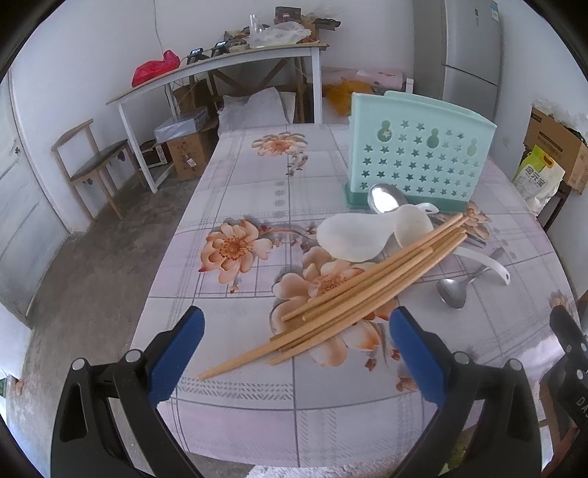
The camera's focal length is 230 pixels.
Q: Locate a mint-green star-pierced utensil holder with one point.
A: column 415, row 162
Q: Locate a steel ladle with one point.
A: column 384, row 197
